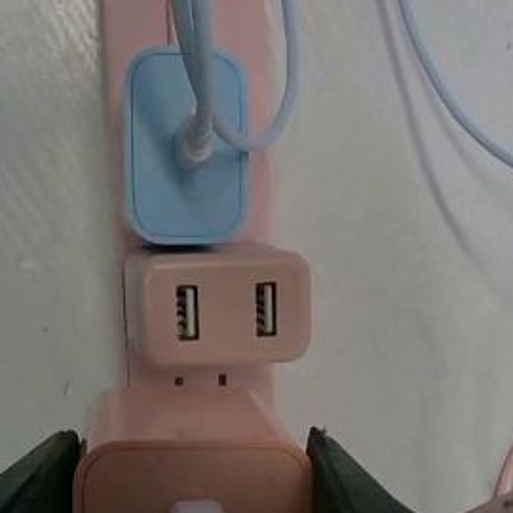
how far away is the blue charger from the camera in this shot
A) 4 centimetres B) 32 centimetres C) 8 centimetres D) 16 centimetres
D)
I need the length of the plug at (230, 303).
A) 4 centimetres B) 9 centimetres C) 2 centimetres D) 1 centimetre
A)
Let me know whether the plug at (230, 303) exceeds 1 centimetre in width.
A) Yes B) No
A)
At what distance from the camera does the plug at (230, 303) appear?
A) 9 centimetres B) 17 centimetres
B)
